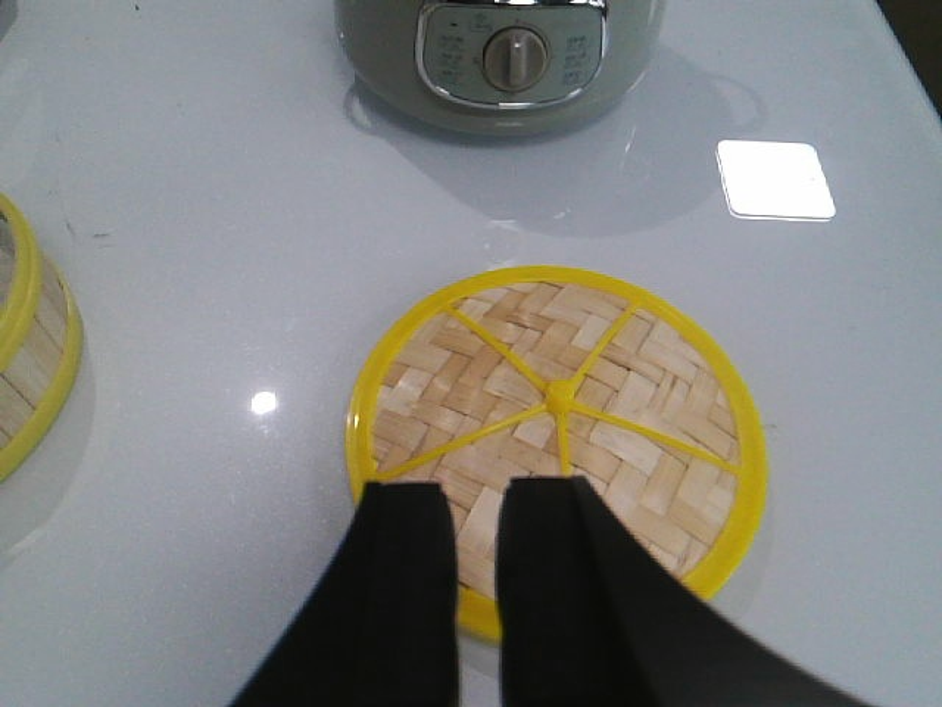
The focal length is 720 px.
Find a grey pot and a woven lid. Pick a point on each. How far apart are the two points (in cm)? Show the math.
Grey pot: pixel (501, 59), depth ~ 46.0 cm
Woven lid: pixel (574, 382), depth ~ 37.7 cm
Gap across the image ~ 20.2 cm
Depth gap = 46.0 - 37.7 = 8.3 cm
Straight-line distance = sqrt(gap across the image**2 + depth gap**2) = sqrt(20.2**2 + 8.3**2) = 21.8 cm
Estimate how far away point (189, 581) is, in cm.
35.2
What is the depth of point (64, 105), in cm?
55.5
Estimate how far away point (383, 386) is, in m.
0.40
